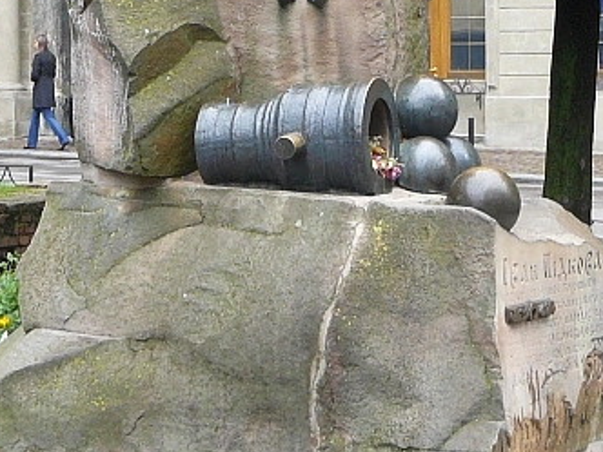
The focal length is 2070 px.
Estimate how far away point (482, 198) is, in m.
6.535
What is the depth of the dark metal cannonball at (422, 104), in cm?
713.7
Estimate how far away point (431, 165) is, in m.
6.988
